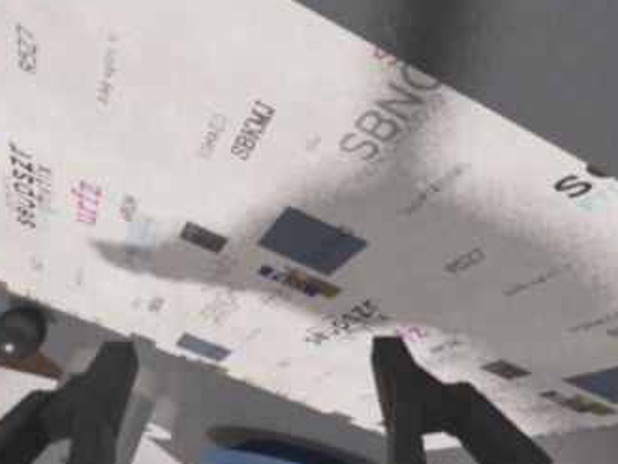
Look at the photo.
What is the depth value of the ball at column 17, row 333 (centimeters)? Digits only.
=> 21.7
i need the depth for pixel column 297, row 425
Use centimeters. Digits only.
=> 30.8
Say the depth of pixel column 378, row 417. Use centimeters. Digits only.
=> 25.5
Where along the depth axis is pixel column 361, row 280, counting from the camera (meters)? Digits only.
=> 0.144
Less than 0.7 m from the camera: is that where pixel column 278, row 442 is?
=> yes
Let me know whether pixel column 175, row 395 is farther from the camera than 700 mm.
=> no
